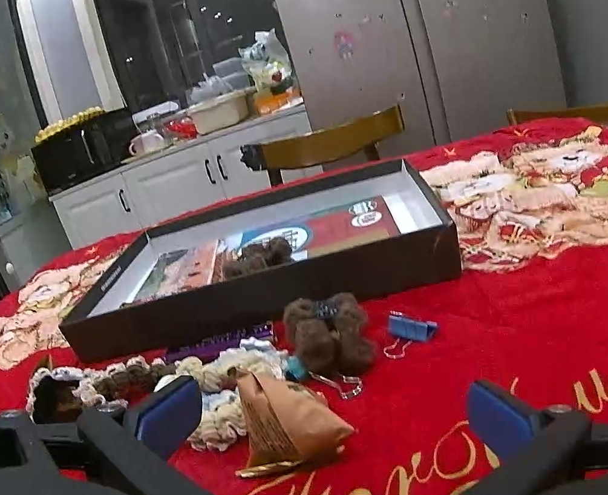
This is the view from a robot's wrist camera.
**Can you tell how far the surface at column 563, row 286 is from the camera?**
24.6 centimetres

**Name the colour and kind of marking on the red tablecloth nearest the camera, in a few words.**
Gold cursive lettering

**Determine the distance from the spot @ column 329, row 334 to the fridge @ column 405, row 9.**
138.3 centimetres

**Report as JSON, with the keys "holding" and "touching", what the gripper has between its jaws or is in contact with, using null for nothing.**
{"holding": null, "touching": null}

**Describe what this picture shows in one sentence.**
An open gripper faces a table with a red patterned cloth, on which sit a shallow black box, fuzzy brown and cream hair accessories, a blue binder clip and a crumpled brown packet, with a kitchen counter and cabinets behind.

**Tell me if the blue binder clip @ column 411, row 328 is nearer to the camera than 10 centimetres. (yes/no)**
No

